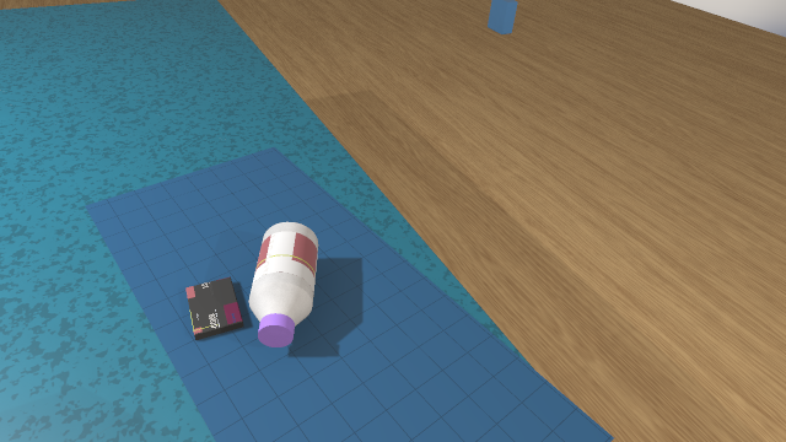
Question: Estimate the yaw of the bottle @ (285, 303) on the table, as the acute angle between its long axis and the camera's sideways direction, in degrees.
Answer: 87 degrees

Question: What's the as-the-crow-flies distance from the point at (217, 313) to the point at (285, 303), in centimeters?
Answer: 8.0 centimetres

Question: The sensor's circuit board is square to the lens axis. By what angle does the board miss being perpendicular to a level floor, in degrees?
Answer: 38 degrees

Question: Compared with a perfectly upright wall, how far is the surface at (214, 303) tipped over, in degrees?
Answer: 90 degrees

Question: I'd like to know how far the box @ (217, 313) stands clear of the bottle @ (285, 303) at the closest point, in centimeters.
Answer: 1.3 centimetres

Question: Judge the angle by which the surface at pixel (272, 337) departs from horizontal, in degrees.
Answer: 90 degrees

